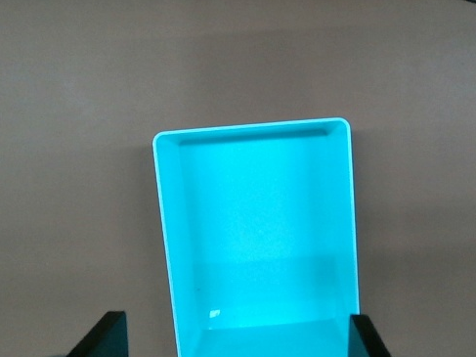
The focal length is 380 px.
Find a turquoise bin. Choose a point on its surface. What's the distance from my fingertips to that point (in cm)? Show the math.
Where the fingertips would meet: pixel (241, 322), depth ~ 16.4 cm
Turquoise bin: pixel (258, 212), depth ~ 56.9 cm
Forward = object depth - fingertip depth = 56.9 - 16.4 = 40.5 cm
Right of the fingertips ~ -0.1 cm
Down from the fingertips ~ -1.7 cm
Total distance = sqrt(forward**2 + right**2 + down**2) = sqrt(40.5**2 + (-0.1)**2 + (-1.7)**2) = 40.5 cm
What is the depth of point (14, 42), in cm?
53.8
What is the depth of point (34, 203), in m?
0.564
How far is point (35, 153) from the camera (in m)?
0.556
